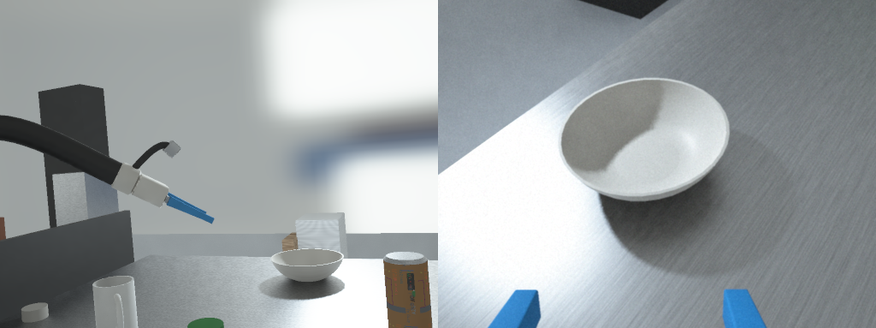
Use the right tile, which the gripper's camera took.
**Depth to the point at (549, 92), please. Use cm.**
169.2

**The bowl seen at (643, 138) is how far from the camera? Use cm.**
42.2

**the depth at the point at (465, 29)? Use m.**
2.130

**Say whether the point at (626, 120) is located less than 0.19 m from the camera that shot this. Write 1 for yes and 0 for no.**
0

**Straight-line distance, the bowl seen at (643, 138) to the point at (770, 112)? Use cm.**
14.4

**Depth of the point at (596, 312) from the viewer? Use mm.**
303

